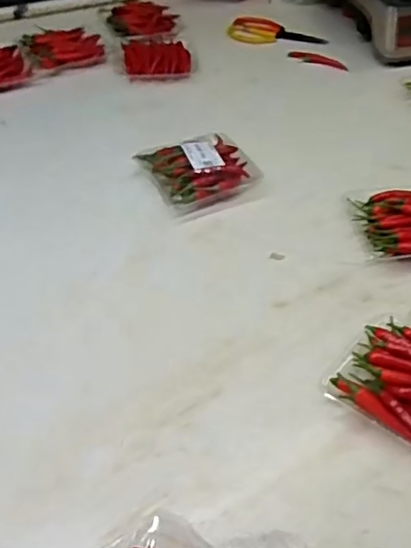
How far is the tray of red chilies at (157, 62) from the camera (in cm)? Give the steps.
Edge pixels: (123, 60), (192, 60)
Physical size: about 11.1 cm
Apparent size = 192 - 123 = 69 px
Focal length: about 590 px
Distance from the camera = focal length * physical size / apparent size = 590 * 11.1 / 69 = 94.9 cm
